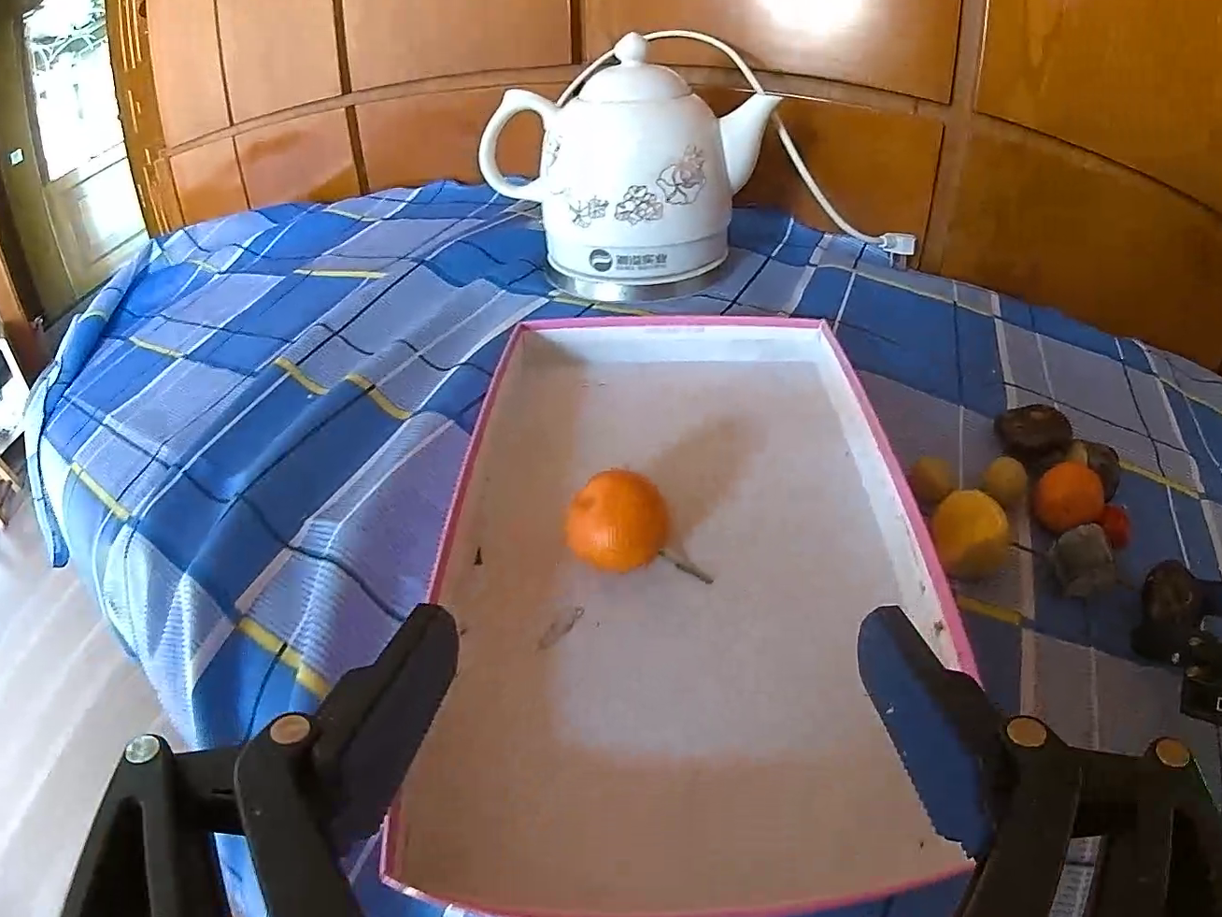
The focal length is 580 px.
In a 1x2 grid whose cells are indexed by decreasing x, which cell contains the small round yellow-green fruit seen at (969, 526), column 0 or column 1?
Column 0
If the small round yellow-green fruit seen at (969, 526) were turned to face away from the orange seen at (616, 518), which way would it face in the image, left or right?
Right
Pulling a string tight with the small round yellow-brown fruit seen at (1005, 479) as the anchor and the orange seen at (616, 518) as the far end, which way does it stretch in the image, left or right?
Left
